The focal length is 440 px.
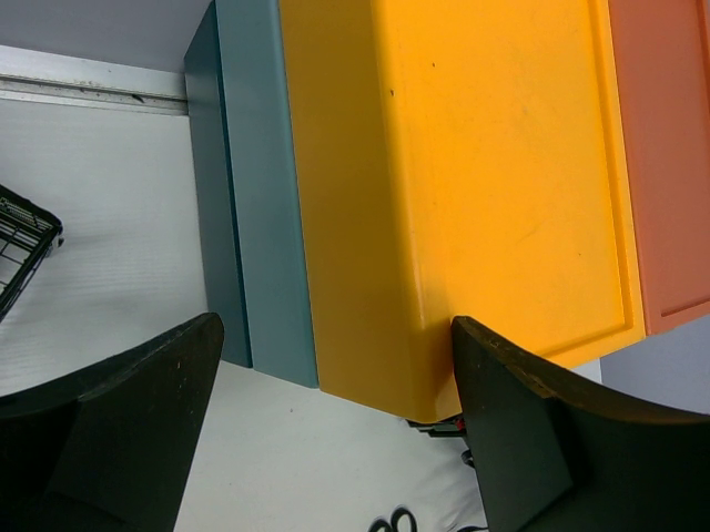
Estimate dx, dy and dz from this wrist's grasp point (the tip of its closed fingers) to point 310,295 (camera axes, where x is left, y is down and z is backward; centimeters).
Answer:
(1.2, -0.7, -4.3)

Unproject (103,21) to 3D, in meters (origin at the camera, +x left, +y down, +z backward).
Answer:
(0.155, -0.158, -0.269)

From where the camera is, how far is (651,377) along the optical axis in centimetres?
65.1

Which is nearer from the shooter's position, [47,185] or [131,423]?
[131,423]

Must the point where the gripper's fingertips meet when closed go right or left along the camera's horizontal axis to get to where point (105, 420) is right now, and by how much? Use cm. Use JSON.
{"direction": "left", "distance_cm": 4.1}

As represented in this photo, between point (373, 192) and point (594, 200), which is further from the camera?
point (594, 200)

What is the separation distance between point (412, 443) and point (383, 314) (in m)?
0.33

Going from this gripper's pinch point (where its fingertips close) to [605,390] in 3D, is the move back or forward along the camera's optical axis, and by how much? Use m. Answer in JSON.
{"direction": "back", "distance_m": 0.067}

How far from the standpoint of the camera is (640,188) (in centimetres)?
24.2

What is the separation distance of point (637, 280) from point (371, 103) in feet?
0.57

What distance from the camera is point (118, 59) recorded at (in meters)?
0.30

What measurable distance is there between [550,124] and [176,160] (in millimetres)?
253

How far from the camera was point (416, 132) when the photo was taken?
0.485ft

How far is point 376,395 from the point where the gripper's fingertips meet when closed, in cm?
3.4

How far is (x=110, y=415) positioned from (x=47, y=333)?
9.37 inches

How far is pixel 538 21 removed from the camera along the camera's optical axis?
0.642 ft

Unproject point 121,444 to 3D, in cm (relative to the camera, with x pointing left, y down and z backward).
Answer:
(4.6, 3.5, -8.6)

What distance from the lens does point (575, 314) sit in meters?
0.20

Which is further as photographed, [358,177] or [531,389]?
[358,177]

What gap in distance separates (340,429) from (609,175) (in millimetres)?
292

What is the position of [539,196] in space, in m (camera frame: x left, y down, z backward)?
(-0.082, -0.033, -0.187)

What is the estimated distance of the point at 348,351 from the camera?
0.17 meters

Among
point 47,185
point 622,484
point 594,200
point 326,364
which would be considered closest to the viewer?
point 622,484

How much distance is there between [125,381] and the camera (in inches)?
3.46

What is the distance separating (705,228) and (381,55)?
0.28 metres

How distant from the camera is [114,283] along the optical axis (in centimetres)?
29.4

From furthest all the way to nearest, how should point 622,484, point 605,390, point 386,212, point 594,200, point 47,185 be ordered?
1. point 47,185
2. point 594,200
3. point 386,212
4. point 605,390
5. point 622,484
